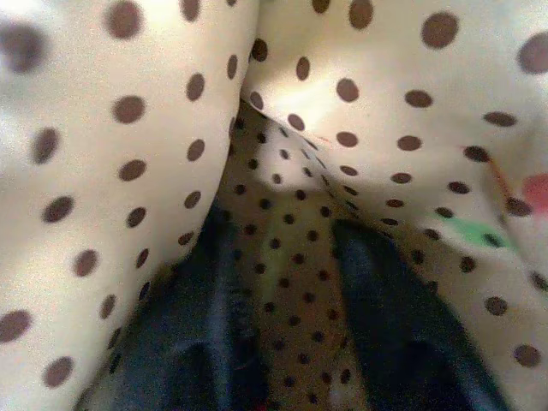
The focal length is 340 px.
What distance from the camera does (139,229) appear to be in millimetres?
61

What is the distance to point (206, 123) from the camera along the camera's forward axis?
61mm

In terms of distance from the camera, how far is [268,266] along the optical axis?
0.101 m

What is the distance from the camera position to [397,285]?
0.070 m

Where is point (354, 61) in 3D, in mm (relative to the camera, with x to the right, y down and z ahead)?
(15, -26, 61)

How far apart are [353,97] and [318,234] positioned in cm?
4.9

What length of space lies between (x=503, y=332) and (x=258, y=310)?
0.060 m

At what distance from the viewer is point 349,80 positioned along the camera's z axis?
63mm

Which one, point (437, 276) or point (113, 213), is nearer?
point (113, 213)

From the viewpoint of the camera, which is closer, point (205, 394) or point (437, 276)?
point (205, 394)

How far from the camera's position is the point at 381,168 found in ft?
0.234

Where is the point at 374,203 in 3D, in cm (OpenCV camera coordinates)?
(2.6, 0.0, 8.2)

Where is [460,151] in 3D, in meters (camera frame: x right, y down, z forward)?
(0.035, -0.010, 0.061)

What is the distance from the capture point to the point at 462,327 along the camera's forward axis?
0.063 metres

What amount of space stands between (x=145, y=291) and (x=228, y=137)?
1.40 inches

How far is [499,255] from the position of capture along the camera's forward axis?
7.2cm

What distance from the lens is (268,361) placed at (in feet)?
0.317

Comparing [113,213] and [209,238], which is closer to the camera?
[113,213]

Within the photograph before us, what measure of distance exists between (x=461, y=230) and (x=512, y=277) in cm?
1.4

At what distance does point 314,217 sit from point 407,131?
0.046m

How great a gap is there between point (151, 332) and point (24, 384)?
2.0 cm
